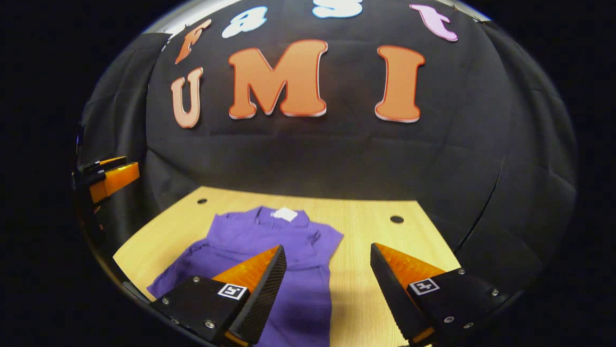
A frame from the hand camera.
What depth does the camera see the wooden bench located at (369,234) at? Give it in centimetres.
It's roughly 49.1 cm from the lens.
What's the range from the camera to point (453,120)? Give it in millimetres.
Maybe 427 mm.
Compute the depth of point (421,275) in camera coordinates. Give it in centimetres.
Around 7.0 cm.
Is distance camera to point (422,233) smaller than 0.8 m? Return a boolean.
true
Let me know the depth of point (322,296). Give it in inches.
Close to 10.6 in.
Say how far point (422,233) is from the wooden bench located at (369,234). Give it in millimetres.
Looks like 192 mm.
